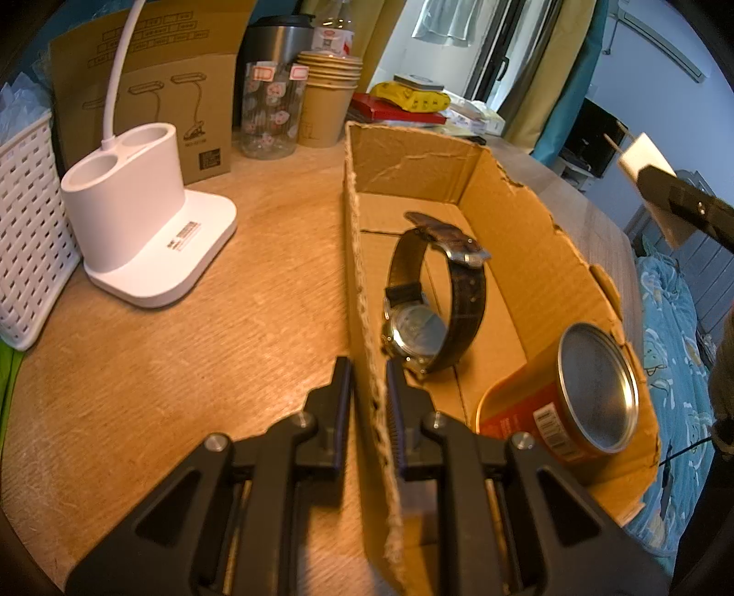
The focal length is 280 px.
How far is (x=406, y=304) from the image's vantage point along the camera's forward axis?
15.4 cm

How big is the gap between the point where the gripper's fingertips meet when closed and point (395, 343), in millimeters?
21

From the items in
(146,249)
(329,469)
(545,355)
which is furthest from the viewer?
(146,249)

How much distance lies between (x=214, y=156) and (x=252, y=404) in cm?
21.9

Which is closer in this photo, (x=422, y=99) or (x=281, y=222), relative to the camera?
(x=281, y=222)

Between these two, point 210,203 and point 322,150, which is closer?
point 210,203

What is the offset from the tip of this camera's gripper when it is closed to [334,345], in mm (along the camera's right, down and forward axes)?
(-16, -9, 14)

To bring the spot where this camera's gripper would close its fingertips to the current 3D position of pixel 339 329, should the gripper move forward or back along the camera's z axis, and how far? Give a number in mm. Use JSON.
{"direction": "forward", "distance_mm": 21}

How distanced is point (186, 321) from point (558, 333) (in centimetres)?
20.9

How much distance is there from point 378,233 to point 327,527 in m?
0.187

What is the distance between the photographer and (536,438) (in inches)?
3.16

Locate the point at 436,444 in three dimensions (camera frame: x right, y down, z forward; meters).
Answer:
(0.020, 0.043, 0.071)

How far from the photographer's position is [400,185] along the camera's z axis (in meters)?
0.233

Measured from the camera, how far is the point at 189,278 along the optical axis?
136 millimetres

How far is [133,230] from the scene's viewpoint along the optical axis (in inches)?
4.83

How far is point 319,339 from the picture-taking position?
14.5 cm

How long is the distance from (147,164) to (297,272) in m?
0.120

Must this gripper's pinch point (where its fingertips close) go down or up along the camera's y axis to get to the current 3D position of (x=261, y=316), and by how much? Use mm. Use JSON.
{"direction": "up", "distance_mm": 24}

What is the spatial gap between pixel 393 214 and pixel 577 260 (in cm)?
14.5

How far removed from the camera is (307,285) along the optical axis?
166 mm

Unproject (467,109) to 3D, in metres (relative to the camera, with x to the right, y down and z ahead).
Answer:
(0.218, -0.399, 0.475)

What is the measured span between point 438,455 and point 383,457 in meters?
0.016

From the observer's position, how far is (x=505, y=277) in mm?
187

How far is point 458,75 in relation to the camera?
1281mm

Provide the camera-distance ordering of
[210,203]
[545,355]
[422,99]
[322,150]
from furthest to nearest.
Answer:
[422,99] → [322,150] → [210,203] → [545,355]

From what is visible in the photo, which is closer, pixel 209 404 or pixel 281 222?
pixel 209 404

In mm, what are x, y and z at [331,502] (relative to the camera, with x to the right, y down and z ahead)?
(-14, 87, 95)
